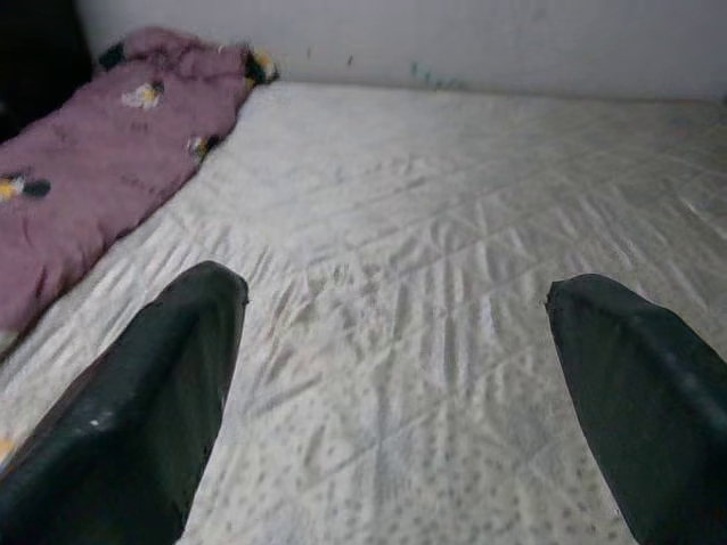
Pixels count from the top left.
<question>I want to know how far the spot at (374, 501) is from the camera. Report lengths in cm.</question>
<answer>42.1 centimetres</answer>
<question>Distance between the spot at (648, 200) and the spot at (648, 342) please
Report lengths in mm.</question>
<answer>933 millimetres</answer>
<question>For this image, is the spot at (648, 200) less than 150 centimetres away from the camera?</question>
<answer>yes</answer>
